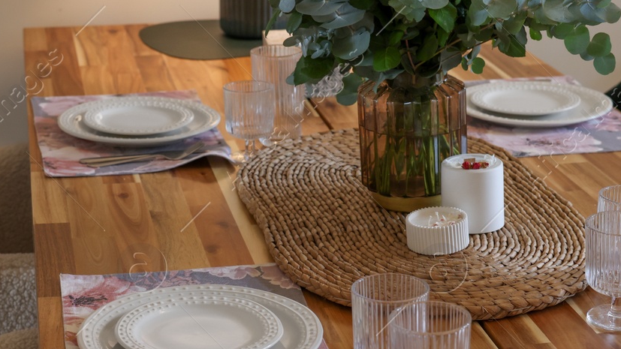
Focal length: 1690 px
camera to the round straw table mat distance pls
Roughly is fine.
about 212 cm
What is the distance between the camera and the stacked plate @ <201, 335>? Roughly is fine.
about 184 cm
